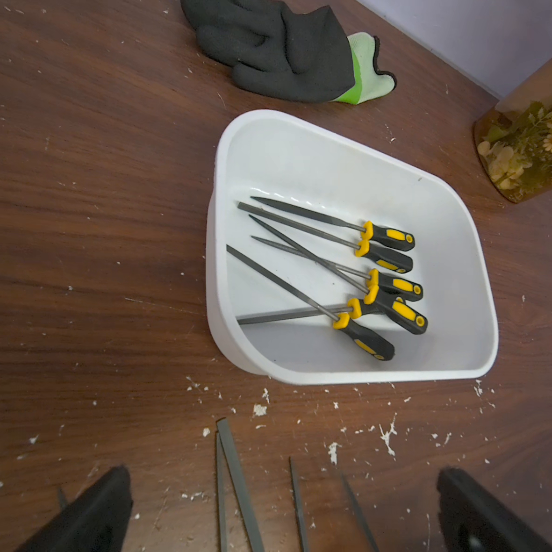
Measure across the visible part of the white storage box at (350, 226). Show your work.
Actual span ≈ 16.1 cm
Edges: (348, 139), (354, 382)
Apparent span = √((354 - 348)² + (382 - 139)²) = 243 px
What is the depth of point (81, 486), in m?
0.164
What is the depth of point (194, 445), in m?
0.194
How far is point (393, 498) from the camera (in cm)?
25.5
